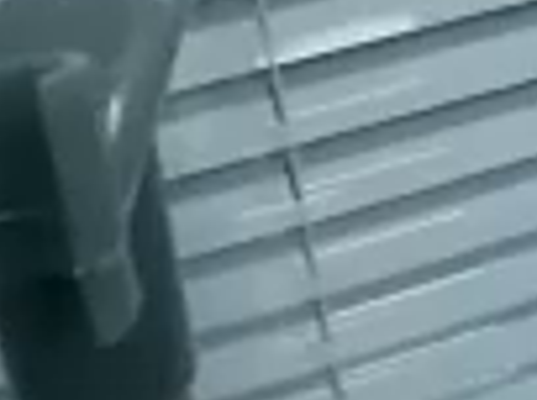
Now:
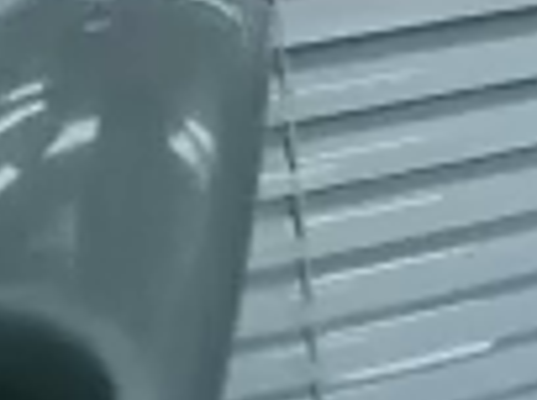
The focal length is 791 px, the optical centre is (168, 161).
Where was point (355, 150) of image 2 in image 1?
[362, 170]
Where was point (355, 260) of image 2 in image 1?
[374, 290]
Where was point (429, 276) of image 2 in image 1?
[454, 293]
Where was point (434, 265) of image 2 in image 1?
[458, 281]
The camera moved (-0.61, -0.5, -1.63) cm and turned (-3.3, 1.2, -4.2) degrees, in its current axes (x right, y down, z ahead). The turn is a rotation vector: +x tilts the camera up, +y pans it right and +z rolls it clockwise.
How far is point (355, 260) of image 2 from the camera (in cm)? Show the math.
Match in image 1: (374, 290)
Lens distortion: small
Without the rotation = (374, 290) rotated by (3.3, -1.2, 4.2) degrees = (347, 257)
Parallax in x = 347 − 355 = -8 px, too small to triangulate
Depth by eye ≈ 25.2 cm
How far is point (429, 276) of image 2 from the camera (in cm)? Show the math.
Match in image 1: (454, 293)
Lens distortion: too large to triangulate
Depth by eye ≈ 25.7 cm
